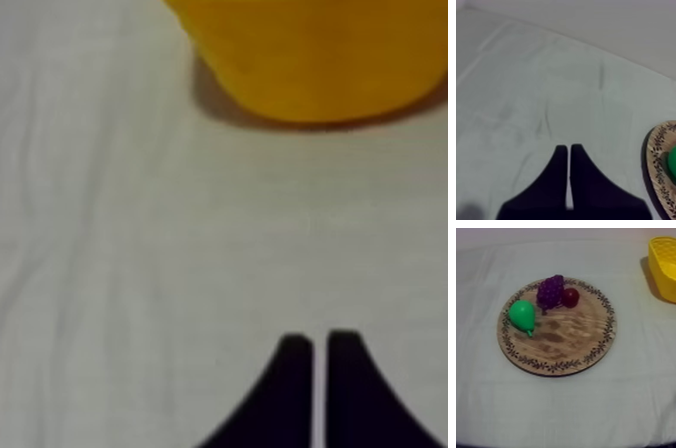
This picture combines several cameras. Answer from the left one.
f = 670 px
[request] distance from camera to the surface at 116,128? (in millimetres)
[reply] 408 millimetres
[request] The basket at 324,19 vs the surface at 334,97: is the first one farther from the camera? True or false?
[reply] false
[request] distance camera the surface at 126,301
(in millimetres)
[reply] 324 millimetres
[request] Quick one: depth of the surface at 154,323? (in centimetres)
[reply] 31.3 centimetres
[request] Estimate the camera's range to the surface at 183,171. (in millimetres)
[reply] 372 millimetres
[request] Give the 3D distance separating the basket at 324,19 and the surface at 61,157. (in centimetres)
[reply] 18.5 centimetres
